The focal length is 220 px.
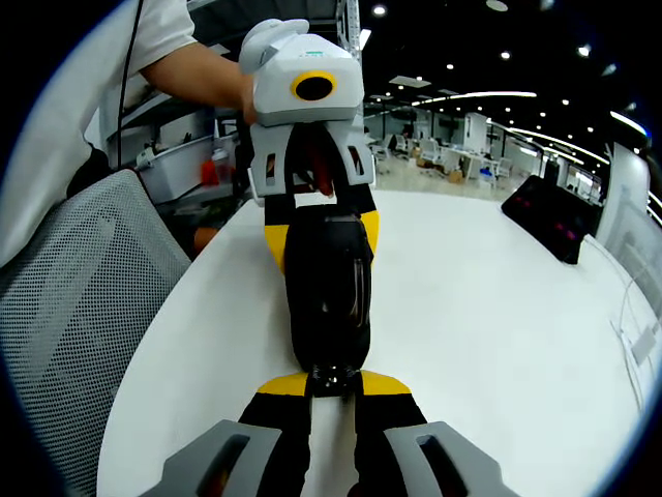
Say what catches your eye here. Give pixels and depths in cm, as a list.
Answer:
- hook [333,378]: 10.4 cm
- case [329,281]: 10.8 cm

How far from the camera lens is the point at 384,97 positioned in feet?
13.606

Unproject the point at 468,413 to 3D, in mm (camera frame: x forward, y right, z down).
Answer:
(91, 81, 91)

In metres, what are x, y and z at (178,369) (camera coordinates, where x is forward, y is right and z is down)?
(0.117, -0.115, 0.078)

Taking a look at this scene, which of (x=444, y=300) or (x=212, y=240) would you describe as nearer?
(x=444, y=300)

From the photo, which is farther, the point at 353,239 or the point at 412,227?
the point at 412,227

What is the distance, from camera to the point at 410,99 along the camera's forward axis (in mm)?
4067

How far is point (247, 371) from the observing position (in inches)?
4.89

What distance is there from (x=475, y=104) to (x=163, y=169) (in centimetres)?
619.5

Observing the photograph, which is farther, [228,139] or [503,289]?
[228,139]

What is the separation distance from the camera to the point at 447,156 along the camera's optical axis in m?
3.303

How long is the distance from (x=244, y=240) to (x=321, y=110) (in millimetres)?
205

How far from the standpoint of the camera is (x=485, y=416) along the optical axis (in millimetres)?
85

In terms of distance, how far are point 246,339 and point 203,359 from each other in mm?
38

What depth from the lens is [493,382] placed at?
0.341 feet

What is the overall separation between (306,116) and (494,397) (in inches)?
9.25

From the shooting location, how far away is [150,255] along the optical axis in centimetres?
19.5

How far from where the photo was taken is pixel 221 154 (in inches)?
33.75
